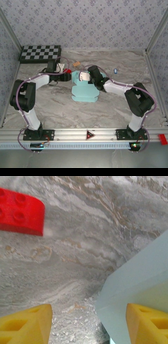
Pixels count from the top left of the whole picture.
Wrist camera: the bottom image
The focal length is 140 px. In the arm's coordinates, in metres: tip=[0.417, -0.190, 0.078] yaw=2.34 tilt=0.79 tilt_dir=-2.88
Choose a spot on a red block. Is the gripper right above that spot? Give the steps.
Red block: pixel (8, 209)
Where the gripper would land: (63, 304)
Offset right in the image ≈ -0.059 m
Offset up in the image ≈ 0.082 m
Image right, in the arm's axes = (cos(yaw), sin(yaw)) = (cos(2.34), sin(2.34)) = (-0.696, 0.718)
Image up, in the arm's axes = (-sin(yaw), cos(yaw)) = (-0.718, -0.696)
Move = offset right × image right + offset up × image up = -0.059 × (-0.696, 0.718) + 0.082 × (-0.718, -0.696) = (-0.018, -0.099) m
Target = tip + move = (0.417, -0.190) + (-0.018, -0.099) = (0.399, -0.289) m
Distance to move = √((-0.018)² + (-0.099)²) = 0.101 m
Lined up (within 0.02 m)? 0.101 ≥ 0.02, so no
